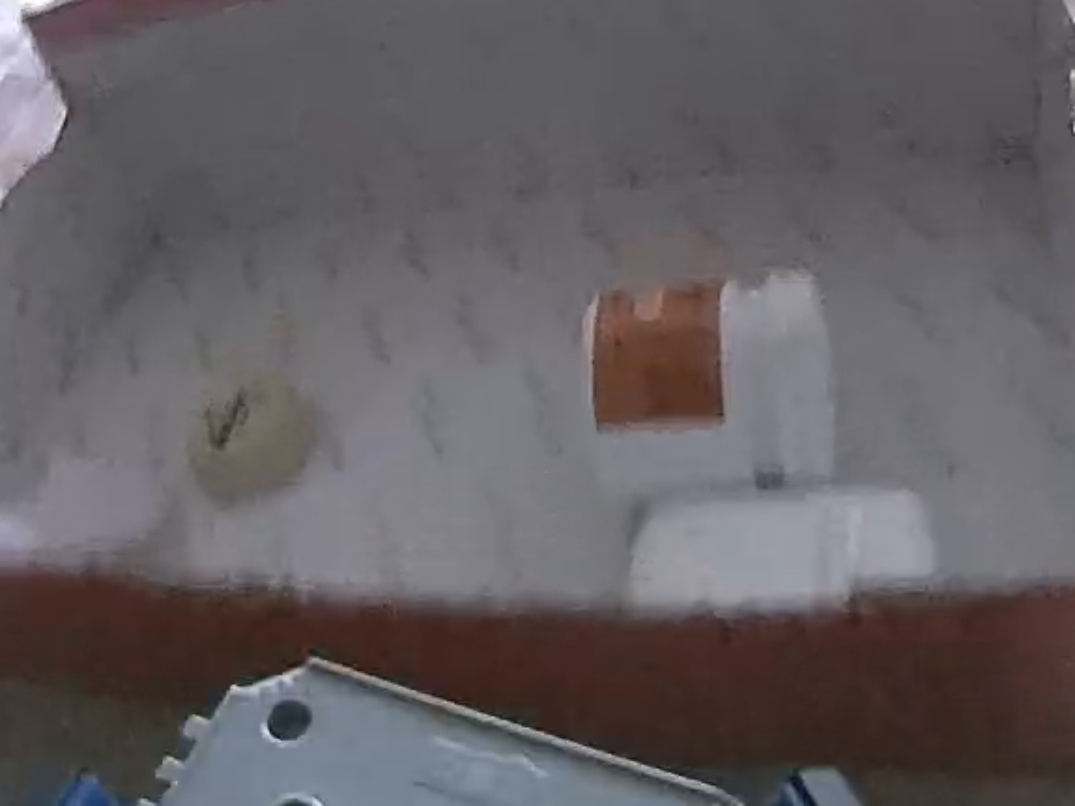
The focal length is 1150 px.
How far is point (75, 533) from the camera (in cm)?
28.0
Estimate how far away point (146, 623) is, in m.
0.202
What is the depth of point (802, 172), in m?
0.276
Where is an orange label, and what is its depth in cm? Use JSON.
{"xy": [659, 345], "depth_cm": 19.6}
